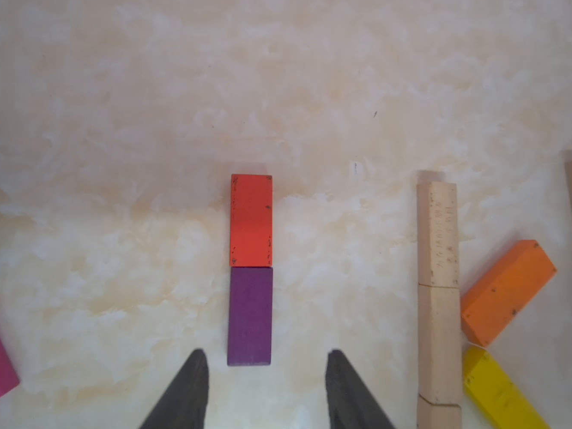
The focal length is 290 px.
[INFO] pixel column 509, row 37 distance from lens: 282 millimeters.
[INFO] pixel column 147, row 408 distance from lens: 190 millimeters.
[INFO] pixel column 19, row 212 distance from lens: 183 millimeters.
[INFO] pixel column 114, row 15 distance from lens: 207 millimeters.
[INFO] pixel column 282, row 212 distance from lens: 221 millimeters.
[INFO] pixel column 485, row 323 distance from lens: 231 millimeters.
